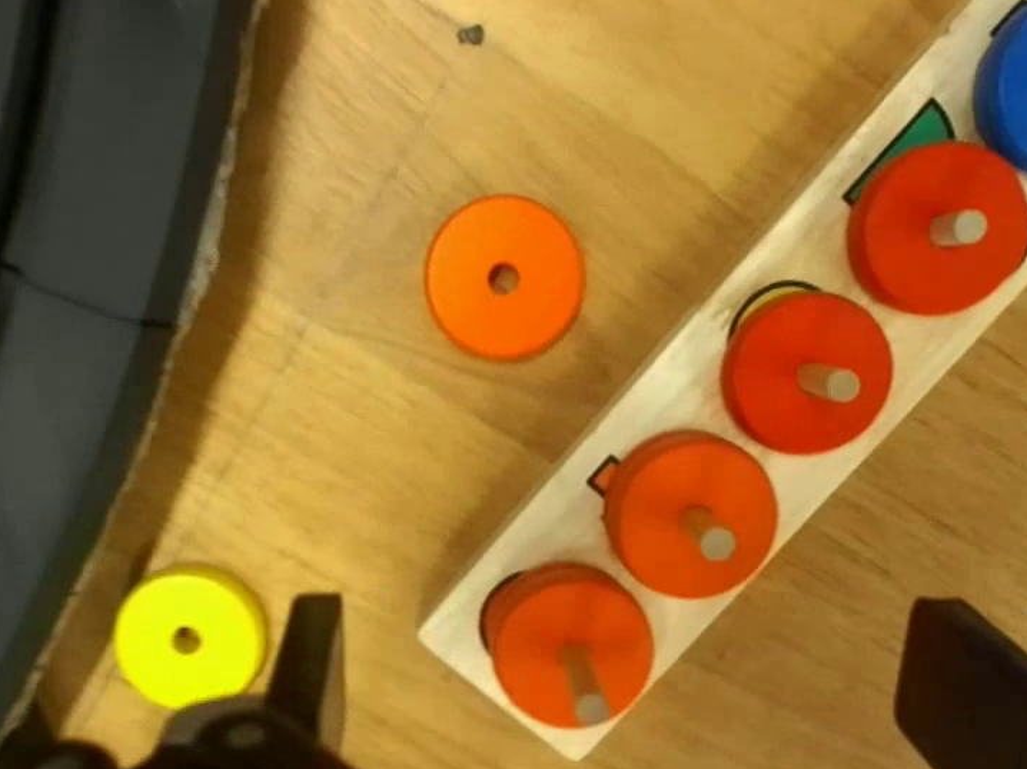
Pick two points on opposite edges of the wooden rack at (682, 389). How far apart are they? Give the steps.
Real size ~ 5.3 cm
Edges: (733, 270), (898, 422)
Size in the image = sqrt((898 - 733)**2 + (422 - 270)**2) = 224 px
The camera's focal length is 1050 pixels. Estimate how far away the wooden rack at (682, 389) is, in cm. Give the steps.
Depth = focal length * real size / size in the image = 1050 * 5.3 / 224 = 24.8 cm
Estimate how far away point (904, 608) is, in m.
0.267
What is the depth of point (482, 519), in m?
0.264
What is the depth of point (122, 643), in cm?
26.1
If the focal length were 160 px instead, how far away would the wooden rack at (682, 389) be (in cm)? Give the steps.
Depth = focal length * real size / size in the image = 160 * 5.3 / 224 = 3.8 cm
